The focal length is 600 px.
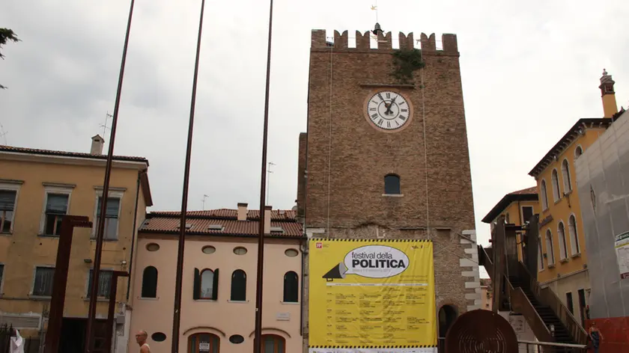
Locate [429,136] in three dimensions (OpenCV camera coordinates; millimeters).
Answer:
(5228, -1822, 27062)

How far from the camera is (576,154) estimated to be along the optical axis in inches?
1138

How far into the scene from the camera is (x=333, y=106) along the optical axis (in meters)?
27.2

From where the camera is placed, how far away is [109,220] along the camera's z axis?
2333 cm

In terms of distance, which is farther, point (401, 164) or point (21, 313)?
point (401, 164)

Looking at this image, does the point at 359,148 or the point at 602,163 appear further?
the point at 359,148

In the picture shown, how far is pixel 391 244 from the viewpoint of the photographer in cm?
2495

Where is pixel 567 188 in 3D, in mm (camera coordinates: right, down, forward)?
(12846, 588, 30156)

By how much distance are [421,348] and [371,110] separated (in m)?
10.7

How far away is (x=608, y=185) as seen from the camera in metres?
19.6

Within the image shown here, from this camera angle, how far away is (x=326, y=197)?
26078 mm

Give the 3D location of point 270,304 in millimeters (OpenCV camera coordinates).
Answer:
(-1791, 5220, 24328)

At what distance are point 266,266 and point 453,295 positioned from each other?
789cm

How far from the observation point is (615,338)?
1853cm

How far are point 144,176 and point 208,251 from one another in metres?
4.06

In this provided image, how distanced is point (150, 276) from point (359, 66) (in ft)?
43.5

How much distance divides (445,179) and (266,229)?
26.9 feet

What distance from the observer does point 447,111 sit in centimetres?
2739

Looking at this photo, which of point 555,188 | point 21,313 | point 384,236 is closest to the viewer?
point 21,313

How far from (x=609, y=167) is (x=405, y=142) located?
9.43 meters

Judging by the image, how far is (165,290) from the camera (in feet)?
78.3

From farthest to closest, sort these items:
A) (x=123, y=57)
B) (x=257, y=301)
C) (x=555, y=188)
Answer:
1. (x=555, y=188)
2. (x=123, y=57)
3. (x=257, y=301)

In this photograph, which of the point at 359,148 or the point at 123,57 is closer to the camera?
the point at 123,57
